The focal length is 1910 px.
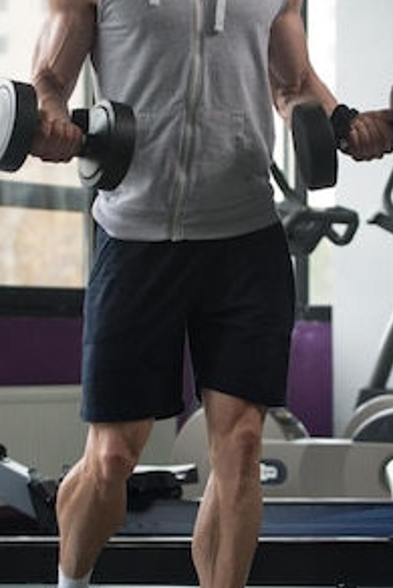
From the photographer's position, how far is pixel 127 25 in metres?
3.31

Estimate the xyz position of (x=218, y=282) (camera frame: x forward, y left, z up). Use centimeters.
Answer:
(334, -4, 2)

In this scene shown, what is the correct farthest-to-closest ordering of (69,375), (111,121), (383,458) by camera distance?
(69,375)
(383,458)
(111,121)

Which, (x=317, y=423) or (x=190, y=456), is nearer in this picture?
(x=190, y=456)

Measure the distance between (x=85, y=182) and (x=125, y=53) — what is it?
0.27m

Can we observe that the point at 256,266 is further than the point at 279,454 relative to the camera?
No

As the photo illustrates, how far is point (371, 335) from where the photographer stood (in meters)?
7.24

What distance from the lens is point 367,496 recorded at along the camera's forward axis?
5.72 meters

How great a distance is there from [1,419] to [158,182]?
10.0ft

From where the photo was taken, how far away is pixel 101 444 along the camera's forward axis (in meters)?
3.36

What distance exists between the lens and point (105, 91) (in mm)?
3370

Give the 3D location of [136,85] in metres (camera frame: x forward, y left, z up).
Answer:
(3.31, 0.11, 0.36)

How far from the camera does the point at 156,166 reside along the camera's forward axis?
330 centimetres

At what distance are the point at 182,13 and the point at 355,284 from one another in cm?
407

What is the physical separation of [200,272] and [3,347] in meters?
3.22

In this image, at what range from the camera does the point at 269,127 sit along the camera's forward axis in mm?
3432

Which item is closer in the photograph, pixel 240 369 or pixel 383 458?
pixel 240 369

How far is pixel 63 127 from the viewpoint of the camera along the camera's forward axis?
314 cm

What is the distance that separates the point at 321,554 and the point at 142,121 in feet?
2.85

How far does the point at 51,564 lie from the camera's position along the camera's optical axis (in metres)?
3.63

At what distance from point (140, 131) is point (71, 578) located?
0.81 metres

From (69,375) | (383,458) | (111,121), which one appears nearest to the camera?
(111,121)

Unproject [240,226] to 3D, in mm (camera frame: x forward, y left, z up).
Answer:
(3342, -78, 118)
